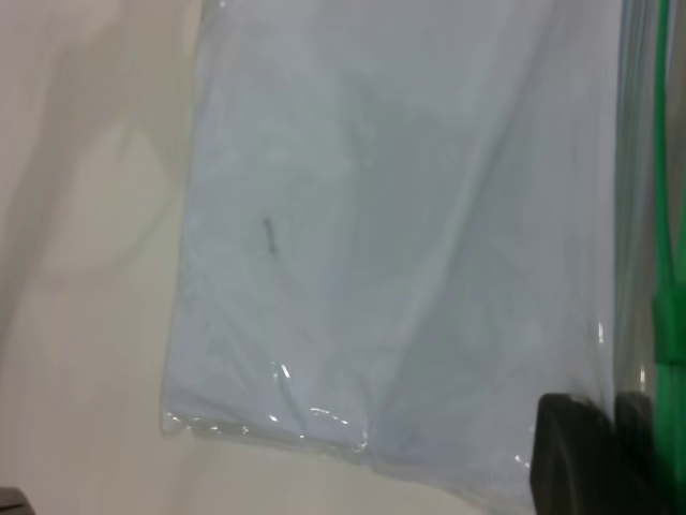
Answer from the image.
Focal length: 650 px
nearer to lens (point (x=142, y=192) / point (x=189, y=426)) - point (x=189, y=426)
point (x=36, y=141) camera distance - 43 centimeters
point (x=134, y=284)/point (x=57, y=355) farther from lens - point (x=57, y=355)
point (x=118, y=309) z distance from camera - 33 centimeters
